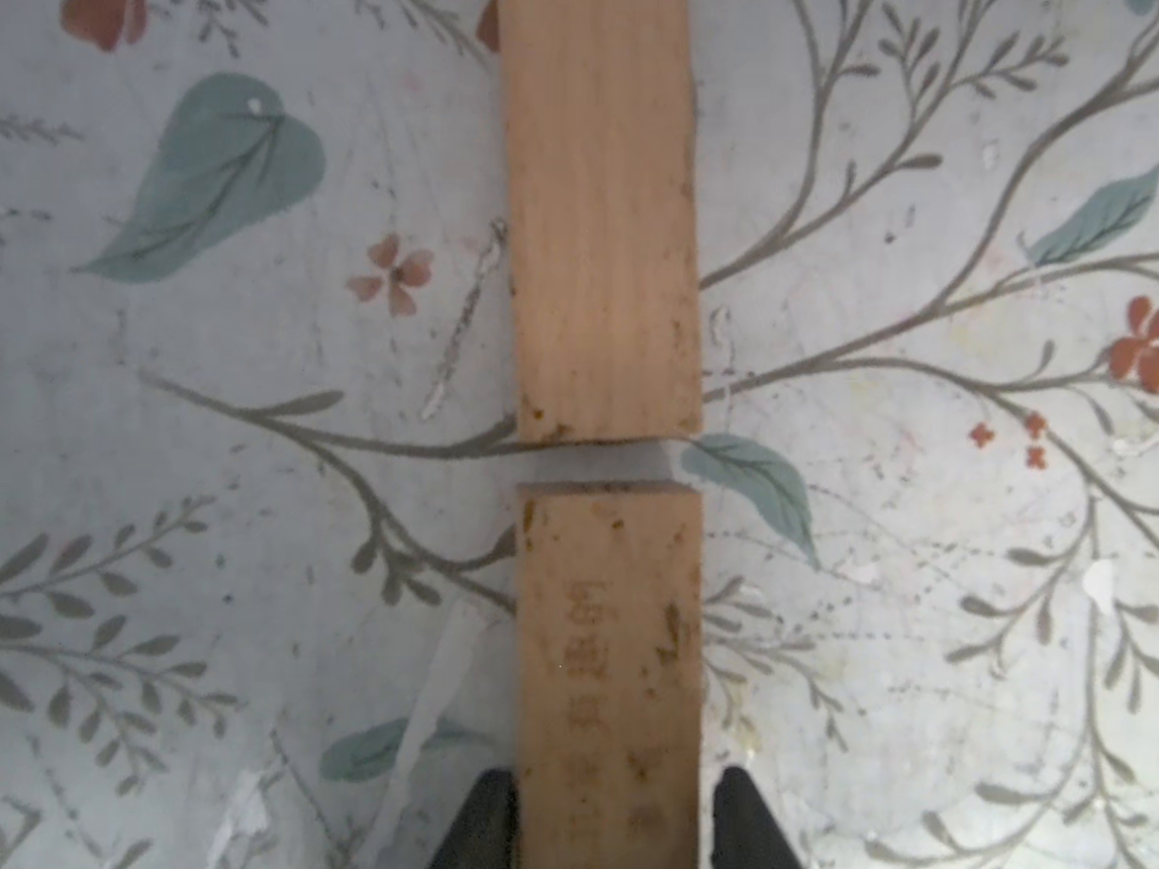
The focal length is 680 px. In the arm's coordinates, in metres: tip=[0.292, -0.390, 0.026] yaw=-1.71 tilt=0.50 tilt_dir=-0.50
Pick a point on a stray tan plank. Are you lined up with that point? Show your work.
Stray tan plank: at (584, 810)
Where the gripper would land: (609, 802)
Error right in the picture ≈ -0.006 m
Error up in the picture ≈ 0.005 m
Picture right, in the arm's axes = (cos(yaw), sin(yaw)) = (cos(-1.71), sin(-1.71)) = (-0.139, -0.990)
Picture up, in the arm's axes = (-sin(yaw), cos(yaw)) = (0.990, -0.139)
Move = error right × picture right + error up × picture up = -0.006 × (-0.139, -0.990) + 0.005 × (0.990, -0.139) = (0.006, 0.005) m
New position = tip + move = (0.292, -0.390) + (0.006, 0.005) = (0.298, -0.385) m
Length of the move = √(0.006² + 0.005²) = 0.008 m
Lined up (within 0.02 m)? 0.008 < 0.02, so yes
